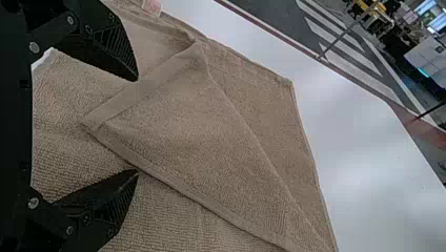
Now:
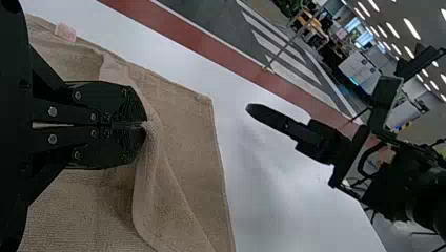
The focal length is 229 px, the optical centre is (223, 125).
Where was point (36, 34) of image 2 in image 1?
[125, 8]
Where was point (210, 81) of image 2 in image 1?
[287, 63]
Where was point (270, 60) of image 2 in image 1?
[325, 49]
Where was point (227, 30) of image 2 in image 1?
[279, 18]
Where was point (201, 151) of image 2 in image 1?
[288, 138]
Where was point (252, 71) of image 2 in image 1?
hidden
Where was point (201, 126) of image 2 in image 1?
[285, 110]
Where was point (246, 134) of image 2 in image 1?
[329, 123]
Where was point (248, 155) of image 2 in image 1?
[335, 146]
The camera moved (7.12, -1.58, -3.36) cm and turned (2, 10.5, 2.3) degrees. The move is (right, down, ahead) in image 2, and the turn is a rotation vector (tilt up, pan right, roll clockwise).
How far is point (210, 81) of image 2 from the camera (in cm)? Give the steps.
In image 1: (287, 63)
Lens distortion: small
Corrected for the turn = (287, 63) rotated by (-2, -10.5, -2.3) degrees = (241, 72)
Shift in x = 241 − 210 = 31 px
Pixels from centre = 241 − 223 = 18 px
Depth = (focal length × move right − pixels from centre × move ahead) ÷ shift = (229 × 7.12 − 18 × (-3.36)) ÷ 31 = (1630.48 − (-60.48)) ÷ 31 = 1690.96 ÷ 31 = 54.5 cm
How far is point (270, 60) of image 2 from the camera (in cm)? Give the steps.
In image 1: (325, 49)
Lens distortion: small
Corrected for the turn = (325, 49) rotated by (-2, -10.5, -2.3) degrees = (275, 59)
Shift in x = 275 − 270 = 5 px, too small to triangulate
Estimated depth ≈ 418.6 cm
